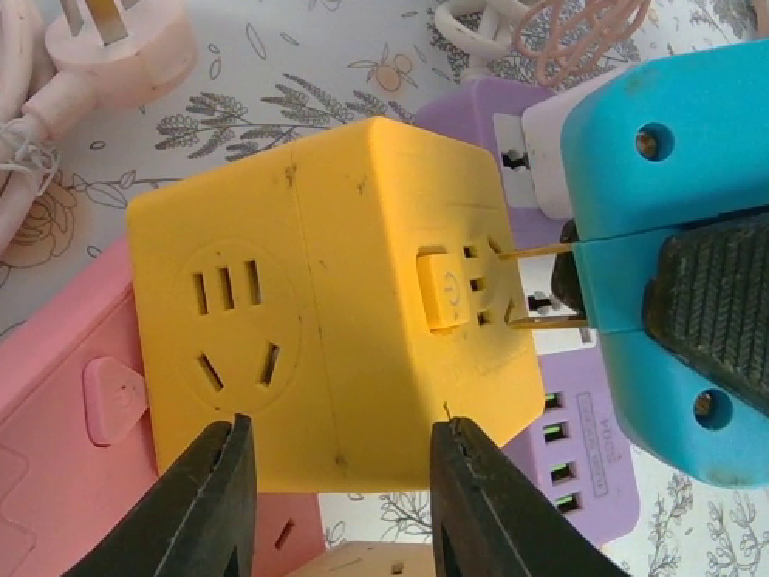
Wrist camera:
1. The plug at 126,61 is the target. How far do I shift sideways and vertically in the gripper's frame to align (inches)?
Left by 2.0 in and up by 1.5 in
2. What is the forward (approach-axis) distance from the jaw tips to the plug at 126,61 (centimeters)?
About 8.9 cm
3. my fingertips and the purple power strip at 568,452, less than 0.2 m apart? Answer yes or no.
Yes
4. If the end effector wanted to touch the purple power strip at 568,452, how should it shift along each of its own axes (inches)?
Right by 2.9 in, down by 3.5 in and forward by 3.6 in
